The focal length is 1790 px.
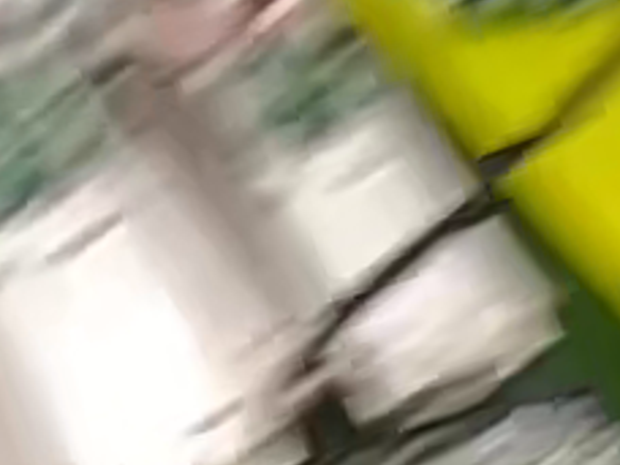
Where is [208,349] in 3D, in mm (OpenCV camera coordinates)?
(-22, 25, 389)

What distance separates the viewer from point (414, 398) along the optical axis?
401mm

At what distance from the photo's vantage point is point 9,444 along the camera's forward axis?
14.52 inches

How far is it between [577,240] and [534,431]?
54 millimetres

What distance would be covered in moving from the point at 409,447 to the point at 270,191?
7.4 cm

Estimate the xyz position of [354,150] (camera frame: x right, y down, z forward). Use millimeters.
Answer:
(11, -20, 444)

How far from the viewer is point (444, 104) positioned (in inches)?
17.57

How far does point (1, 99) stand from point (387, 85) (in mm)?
112

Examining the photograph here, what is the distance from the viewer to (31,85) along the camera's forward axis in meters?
0.392

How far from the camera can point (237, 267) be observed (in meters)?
0.416

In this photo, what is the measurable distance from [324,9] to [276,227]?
0.247 ft

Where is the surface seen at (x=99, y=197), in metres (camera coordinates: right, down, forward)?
(-0.047, -0.008, 0.394)

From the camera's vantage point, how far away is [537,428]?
39.2cm

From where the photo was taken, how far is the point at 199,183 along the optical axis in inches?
16.74

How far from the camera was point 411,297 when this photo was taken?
40.7cm

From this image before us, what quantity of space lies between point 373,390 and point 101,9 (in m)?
0.131

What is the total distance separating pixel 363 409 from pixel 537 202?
70mm

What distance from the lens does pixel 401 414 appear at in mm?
399
